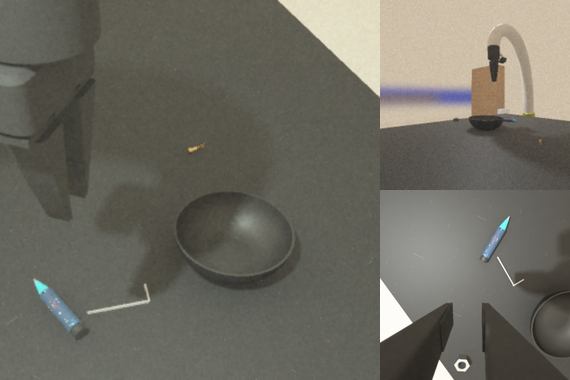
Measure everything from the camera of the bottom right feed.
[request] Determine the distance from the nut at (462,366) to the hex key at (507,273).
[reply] 0.247 metres
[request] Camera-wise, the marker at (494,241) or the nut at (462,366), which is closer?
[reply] The marker
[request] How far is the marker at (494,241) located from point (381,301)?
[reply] 1.014 metres
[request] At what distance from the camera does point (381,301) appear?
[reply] 1.059 metres
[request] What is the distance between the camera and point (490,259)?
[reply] 0.337 metres
